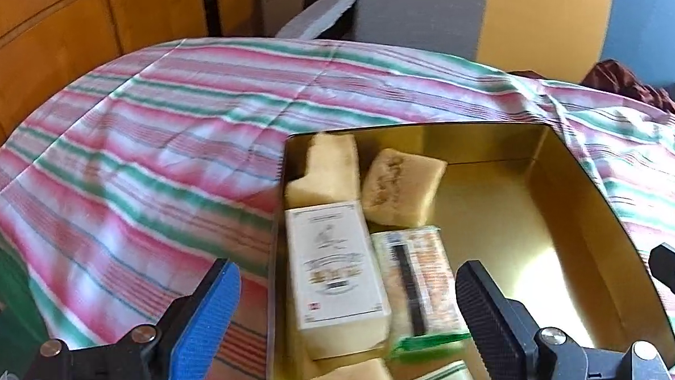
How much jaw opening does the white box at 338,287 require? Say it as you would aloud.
five centimetres
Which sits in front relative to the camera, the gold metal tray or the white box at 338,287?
the white box
